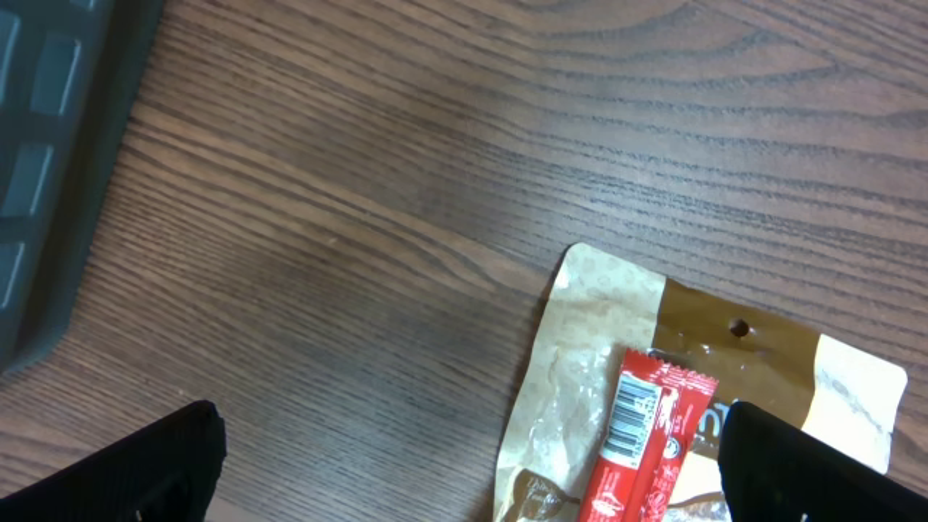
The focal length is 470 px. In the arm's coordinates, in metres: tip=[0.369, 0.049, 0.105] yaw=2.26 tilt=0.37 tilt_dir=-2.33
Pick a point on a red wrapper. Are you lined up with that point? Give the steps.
Red wrapper: pixel (637, 434)
Going straight down, the gripper lands at: (475, 316)
Offset right in the picture ≈ 0.060 m
Offset up in the picture ≈ -0.037 m
Picture right, in the arm's axes = (cos(yaw), sin(yaw)) = (cos(2.26), sin(2.26)) = (-0.636, 0.772)
Picture up, in the arm's axes = (-sin(yaw), cos(yaw)) = (-0.772, -0.636)
Move = offset right × picture right + offset up × picture up = 0.060 × (-0.636, 0.772) + (-0.037) × (-0.772, -0.636) = (-0.010, 0.070) m
Goal = tip + move = (0.369, 0.049) + (-0.010, 0.070) = (0.359, 0.119) m
Length of the move = √((-0.010)² + 0.070²) = 0.071 m
Lined up (within 0.02 m)? 0.071 ≥ 0.02, so no
